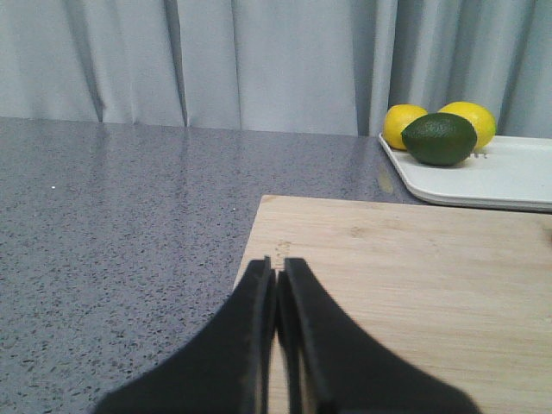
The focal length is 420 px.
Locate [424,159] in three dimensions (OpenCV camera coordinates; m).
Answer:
(0.184, -0.034, 0.526)

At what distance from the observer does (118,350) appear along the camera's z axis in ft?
0.73

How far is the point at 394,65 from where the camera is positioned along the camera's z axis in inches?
26.62

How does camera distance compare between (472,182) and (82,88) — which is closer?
(472,182)

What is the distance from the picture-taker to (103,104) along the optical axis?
691 mm

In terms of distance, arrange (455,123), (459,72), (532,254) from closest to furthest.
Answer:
(532,254)
(455,123)
(459,72)

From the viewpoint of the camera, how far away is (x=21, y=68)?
674 mm

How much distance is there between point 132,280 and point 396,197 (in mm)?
275

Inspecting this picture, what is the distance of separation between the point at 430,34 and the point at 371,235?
1.489 ft

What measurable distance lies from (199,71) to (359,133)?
0.28 m

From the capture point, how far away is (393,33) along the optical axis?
2.120 feet

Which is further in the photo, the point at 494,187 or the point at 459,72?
the point at 459,72

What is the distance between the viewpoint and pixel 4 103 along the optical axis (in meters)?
0.70

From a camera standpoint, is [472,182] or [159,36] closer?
[472,182]

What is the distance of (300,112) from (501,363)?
528mm

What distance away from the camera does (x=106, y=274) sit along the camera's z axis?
28.9 cm

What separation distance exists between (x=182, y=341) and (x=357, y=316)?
96 mm

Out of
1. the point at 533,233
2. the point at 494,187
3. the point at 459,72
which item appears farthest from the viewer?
the point at 459,72

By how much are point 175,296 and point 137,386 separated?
215 millimetres

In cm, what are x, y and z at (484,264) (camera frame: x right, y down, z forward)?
(14.1, 5.2, 28.9)

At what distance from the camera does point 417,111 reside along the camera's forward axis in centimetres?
57.9

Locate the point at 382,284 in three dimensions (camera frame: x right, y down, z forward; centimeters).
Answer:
(6.5, 5.9, 26.1)

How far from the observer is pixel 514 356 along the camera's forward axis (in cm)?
20.7
